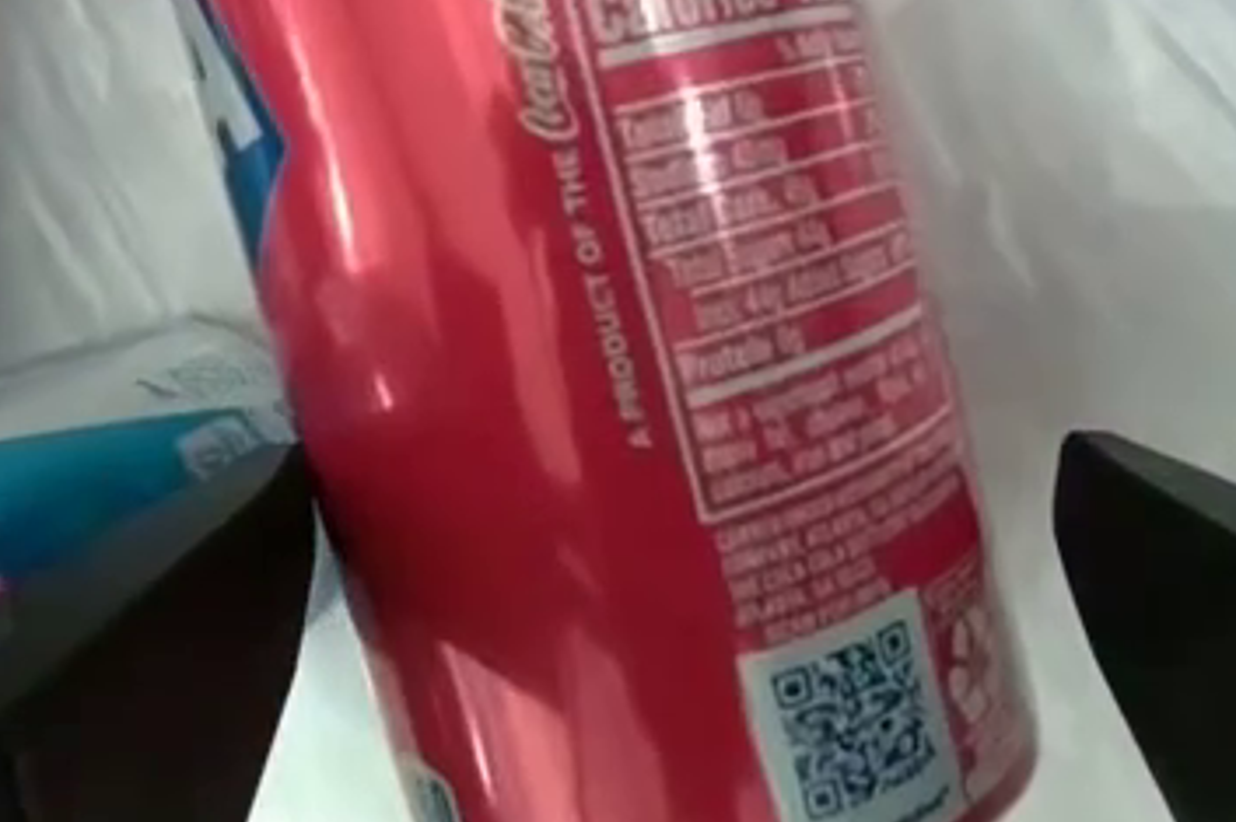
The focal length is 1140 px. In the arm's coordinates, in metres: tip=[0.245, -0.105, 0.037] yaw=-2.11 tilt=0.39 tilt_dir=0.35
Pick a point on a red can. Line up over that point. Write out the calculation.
Red can: pixel (586, 288)
Spot straight below the gripper: (688, 509)
Offset right in the picture ≈ -0.004 m
Offset up in the picture ≈ 0.023 m
Picture right, in the arm's axes = (cos(yaw), sin(yaw)) = (cos(-2.11), sin(-2.11)) = (-0.513, -0.858)
Picture up, in the arm's axes = (-sin(yaw), cos(yaw)) = (0.858, -0.513)
Move = offset right · picture right + offset up · picture up = -0.004 · (-0.513, -0.858) + 0.023 · (0.858, -0.513) = (0.022, -0.008) m
Goal = tip + move = (0.245, -0.105) + (0.022, -0.008) = (0.267, -0.113) m
Distance to move = √(0.022² + (-0.008)²) = 0.023 m
Lined up already (within 0.02 m)? 0.023 ≥ 0.02, so no
